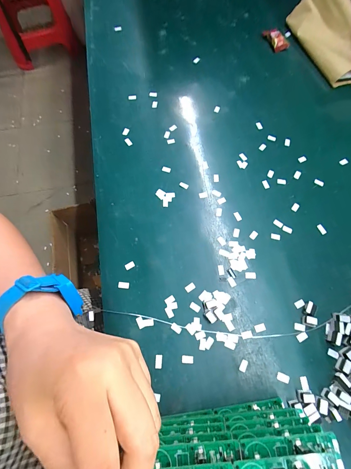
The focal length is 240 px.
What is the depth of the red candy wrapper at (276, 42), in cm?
43.4
